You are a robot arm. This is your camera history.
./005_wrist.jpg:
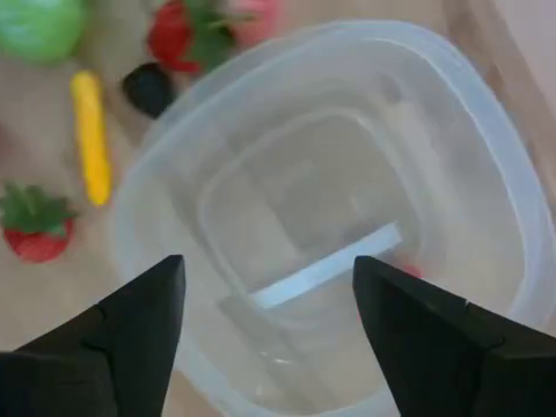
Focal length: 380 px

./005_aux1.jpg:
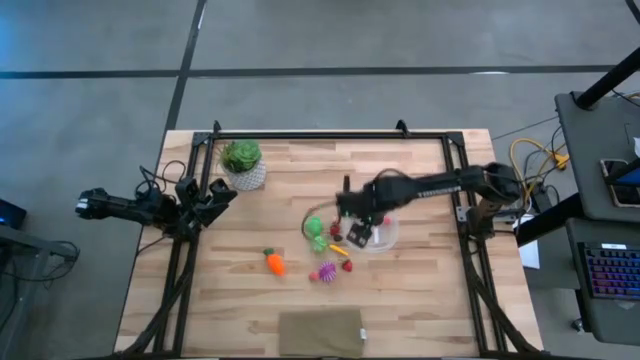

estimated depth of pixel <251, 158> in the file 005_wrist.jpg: 200 mm.
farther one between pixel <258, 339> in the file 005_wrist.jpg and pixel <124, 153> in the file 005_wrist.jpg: Pixel <258, 339> in the file 005_wrist.jpg.
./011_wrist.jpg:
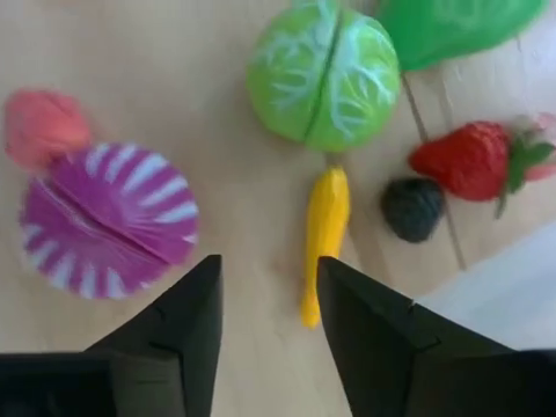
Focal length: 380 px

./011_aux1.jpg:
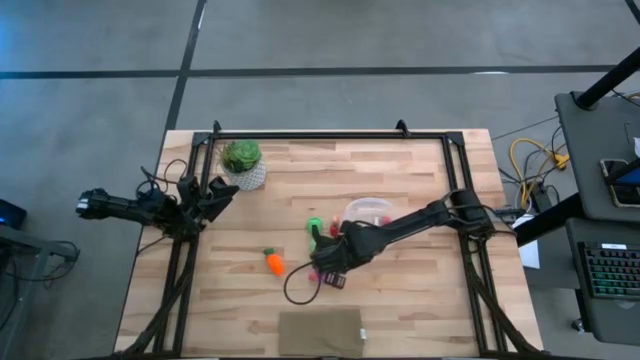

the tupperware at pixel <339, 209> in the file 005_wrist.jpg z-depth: 210 mm.
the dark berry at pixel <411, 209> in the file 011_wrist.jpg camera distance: 155 mm.
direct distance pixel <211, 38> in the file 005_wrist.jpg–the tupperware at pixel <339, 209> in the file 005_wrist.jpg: 109 mm.
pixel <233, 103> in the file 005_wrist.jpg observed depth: 193 mm.
